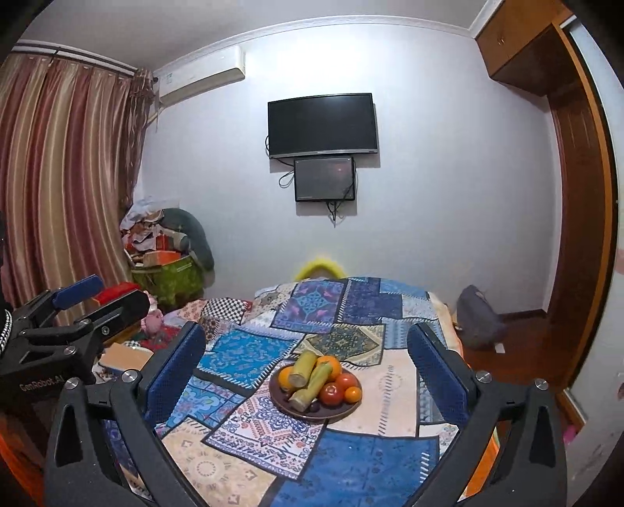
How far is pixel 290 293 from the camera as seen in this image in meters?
0.931

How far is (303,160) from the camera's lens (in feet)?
4.888

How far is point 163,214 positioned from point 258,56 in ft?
4.968

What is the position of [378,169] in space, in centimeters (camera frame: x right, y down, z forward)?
(49.0, -59.8, 147.7)

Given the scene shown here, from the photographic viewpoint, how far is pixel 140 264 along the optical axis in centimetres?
148.1

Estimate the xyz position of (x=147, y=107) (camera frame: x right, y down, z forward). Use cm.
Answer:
(-152.8, -146.5, 161.8)

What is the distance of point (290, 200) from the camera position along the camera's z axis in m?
1.649

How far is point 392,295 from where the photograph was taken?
0.829 meters

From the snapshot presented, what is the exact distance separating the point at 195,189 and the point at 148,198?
1.740 feet

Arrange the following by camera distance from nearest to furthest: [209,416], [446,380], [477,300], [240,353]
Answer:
1. [446,380]
2. [209,416]
3. [240,353]
4. [477,300]

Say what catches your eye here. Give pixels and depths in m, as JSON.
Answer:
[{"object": "green bag", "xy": [168, 273], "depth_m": 1.492}, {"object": "dark round plate", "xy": [343, 413], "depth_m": 0.376}]

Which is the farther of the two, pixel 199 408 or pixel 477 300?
pixel 477 300

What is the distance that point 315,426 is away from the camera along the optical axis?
0.362m

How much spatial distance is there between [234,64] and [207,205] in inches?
45.99

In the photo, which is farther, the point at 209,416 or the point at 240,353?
the point at 240,353

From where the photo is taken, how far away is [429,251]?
1.532 metres

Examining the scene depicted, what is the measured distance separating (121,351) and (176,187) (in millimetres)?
1568

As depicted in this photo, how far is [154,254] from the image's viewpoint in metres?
1.426
